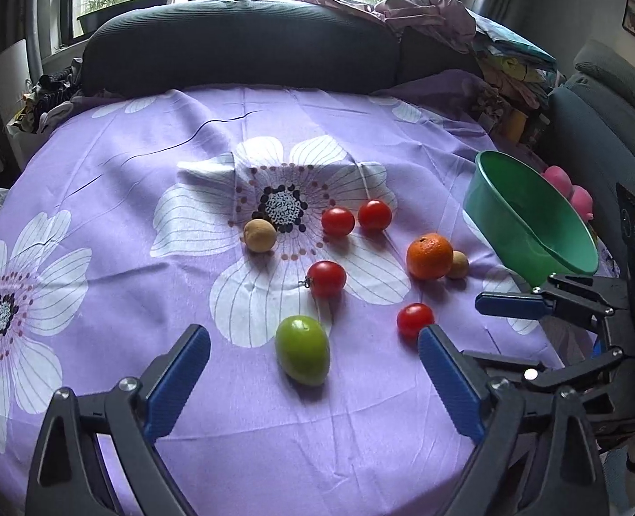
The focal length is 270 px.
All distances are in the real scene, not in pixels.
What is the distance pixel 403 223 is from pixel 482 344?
14.2cm

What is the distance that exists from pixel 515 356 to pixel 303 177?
25.5 centimetres

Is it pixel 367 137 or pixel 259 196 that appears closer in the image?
pixel 259 196

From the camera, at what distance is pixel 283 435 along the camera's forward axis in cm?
12.3

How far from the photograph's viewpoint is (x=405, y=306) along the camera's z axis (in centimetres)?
21.2

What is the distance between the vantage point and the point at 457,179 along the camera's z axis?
0.359 m

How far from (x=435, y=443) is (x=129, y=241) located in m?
0.269

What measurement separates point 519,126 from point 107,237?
0.977 metres

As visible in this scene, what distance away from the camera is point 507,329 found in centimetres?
18.9

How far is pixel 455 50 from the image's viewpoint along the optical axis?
502 millimetres

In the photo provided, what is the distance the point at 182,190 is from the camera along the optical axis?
21.3 centimetres

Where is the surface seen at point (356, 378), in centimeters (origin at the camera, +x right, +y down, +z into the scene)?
(2.5, 7.9, 16.4)

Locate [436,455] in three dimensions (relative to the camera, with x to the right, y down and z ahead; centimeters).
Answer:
(7.0, 11.7, 11.7)

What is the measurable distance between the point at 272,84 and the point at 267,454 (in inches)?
23.55

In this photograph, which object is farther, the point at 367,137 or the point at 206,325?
the point at 367,137

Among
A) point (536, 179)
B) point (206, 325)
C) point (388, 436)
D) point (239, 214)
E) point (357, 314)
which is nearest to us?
point (388, 436)

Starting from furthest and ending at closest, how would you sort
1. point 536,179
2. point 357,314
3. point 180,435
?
1. point 536,179
2. point 357,314
3. point 180,435

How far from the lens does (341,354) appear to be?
6.93 inches

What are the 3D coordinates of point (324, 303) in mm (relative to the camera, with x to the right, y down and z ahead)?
(5, 34, 203)

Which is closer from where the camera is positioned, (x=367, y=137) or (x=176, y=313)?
(x=176, y=313)

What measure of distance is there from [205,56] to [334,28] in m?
0.286

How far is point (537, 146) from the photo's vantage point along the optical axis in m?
0.594

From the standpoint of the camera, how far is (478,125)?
49.5 centimetres
